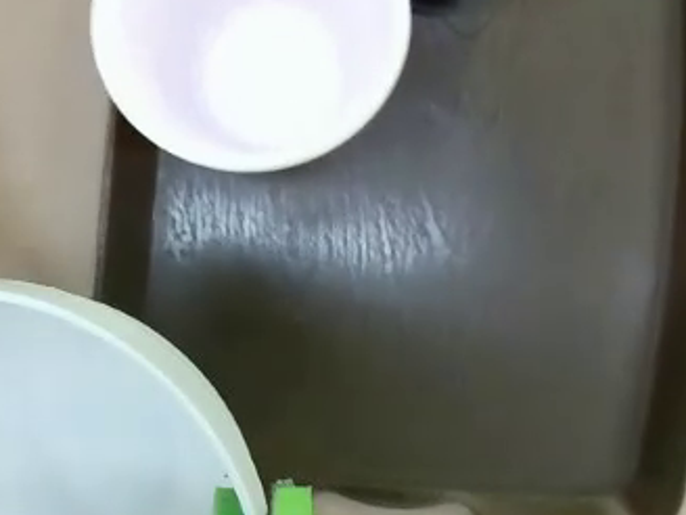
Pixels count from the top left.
In camera coordinates, the surface at column 613, row 128 has a depth of 14 inches.
In camera coordinates, the surface at column 130, row 294 has a depth of 13 inches.
In camera coordinates, the surface at column 53, row 189 has a depth of 13 inches.
In camera coordinates, the surface at column 34, row 26 has a depth of 13 inches.
In camera coordinates, the surface at column 134, row 248 has a depth of 13 inches.
In camera coordinates, the surface at column 624, row 51 has a depth of 14 inches.
The camera sees the surface at column 511, row 51 at a depth of 14 inches.
The surface at column 53, row 189 and the surface at column 134, row 248 sit about 2 inches from each other.
